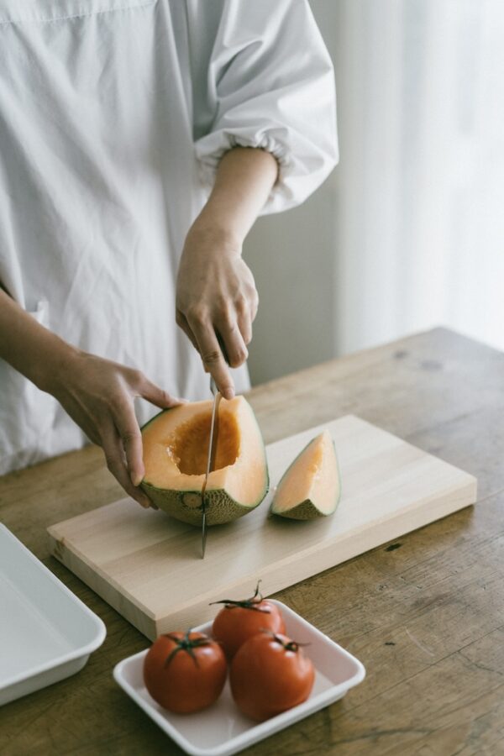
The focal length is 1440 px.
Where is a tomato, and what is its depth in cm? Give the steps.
Location: (270, 675)
Edge pixels: (243, 712), (295, 642)
Size in the image = √((295 − 243)² + (712 − 642)²) = 87 px
True size ≈ 6.8 cm
Depth = focal length × true size / size in the image = 1440 × 6.8 / 87 = 112.6 cm
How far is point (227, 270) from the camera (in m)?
1.397
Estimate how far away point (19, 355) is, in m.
1.438
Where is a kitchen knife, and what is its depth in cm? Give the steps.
Location: (210, 459)
Edge pixels: (202, 558), (213, 380)
Size in the image = √((213 − 202)² + (558 − 380)²) = 178 px
True size ≈ 17.2 cm
Depth = focal length × true size / size in the image = 1440 × 17.2 / 178 = 139.1 cm
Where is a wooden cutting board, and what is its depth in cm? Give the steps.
Location: (257, 539)
Edge pixels: (82, 580), (475, 479)
Size in the image = √((475 − 82)² + (580 − 479)²) = 406 px
True size ≈ 37.8 cm
Depth = focal length × true size / size in the image = 1440 × 37.8 / 406 = 134.1 cm
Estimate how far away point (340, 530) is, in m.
1.343
